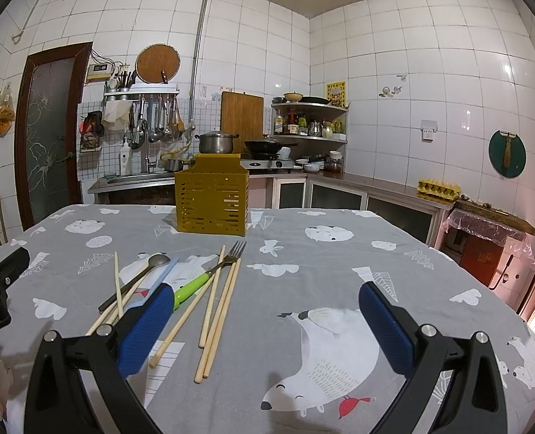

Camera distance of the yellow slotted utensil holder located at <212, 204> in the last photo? 448 mm
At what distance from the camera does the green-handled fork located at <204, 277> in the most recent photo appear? 287 mm
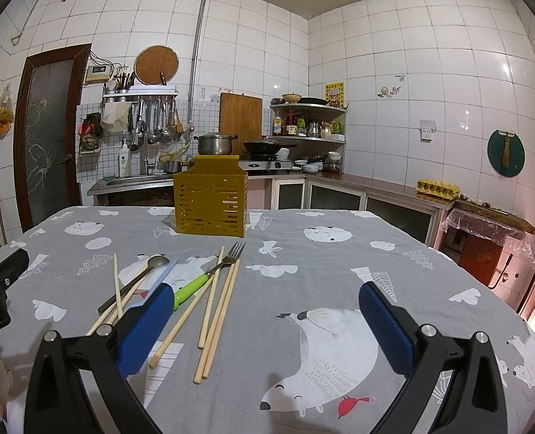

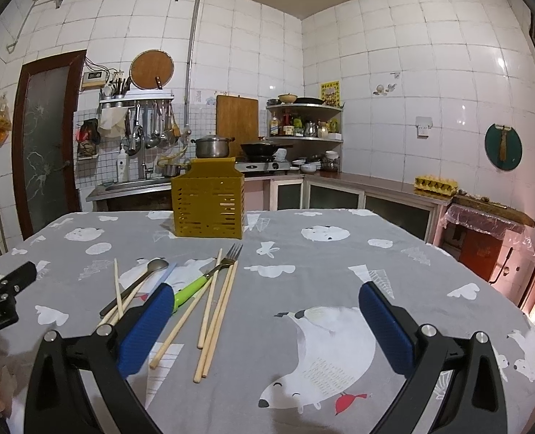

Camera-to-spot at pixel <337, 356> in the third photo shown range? 177 mm
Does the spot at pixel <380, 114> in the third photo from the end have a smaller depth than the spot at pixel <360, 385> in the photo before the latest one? nope
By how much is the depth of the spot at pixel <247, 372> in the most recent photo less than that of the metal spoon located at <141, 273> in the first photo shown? 120 mm
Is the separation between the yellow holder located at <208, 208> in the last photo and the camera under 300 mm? nope
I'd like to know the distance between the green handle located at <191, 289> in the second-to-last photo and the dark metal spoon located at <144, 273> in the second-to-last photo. 92 mm
